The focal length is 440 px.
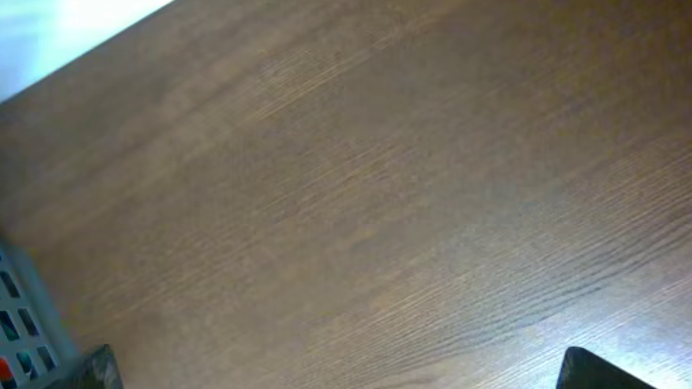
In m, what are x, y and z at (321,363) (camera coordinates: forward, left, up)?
(0.379, 0.021, -0.146)

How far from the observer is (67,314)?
404mm

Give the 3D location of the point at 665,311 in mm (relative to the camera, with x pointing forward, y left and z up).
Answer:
(359, -260, -96)

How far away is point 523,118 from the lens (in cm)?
38.6

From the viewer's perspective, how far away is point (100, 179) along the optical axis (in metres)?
0.415

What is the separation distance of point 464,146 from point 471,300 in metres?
0.132

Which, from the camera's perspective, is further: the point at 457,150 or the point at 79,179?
the point at 79,179

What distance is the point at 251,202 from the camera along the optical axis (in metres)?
0.399

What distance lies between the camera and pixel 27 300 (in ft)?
1.278

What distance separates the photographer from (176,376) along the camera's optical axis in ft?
1.275

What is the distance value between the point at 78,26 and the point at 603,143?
47.1cm

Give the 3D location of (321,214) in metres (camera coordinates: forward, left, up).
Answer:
(0.392, 0.022, -0.018)

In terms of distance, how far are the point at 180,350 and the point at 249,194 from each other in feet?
0.500

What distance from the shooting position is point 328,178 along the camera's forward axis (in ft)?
1.297

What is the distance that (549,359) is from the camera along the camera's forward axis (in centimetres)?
36.3

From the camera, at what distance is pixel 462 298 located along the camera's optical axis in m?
0.374

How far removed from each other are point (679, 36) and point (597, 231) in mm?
182

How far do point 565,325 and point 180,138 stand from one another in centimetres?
37.5

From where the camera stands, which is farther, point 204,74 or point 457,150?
point 204,74

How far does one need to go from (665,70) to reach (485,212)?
194mm

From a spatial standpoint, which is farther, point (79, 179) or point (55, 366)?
point (79, 179)
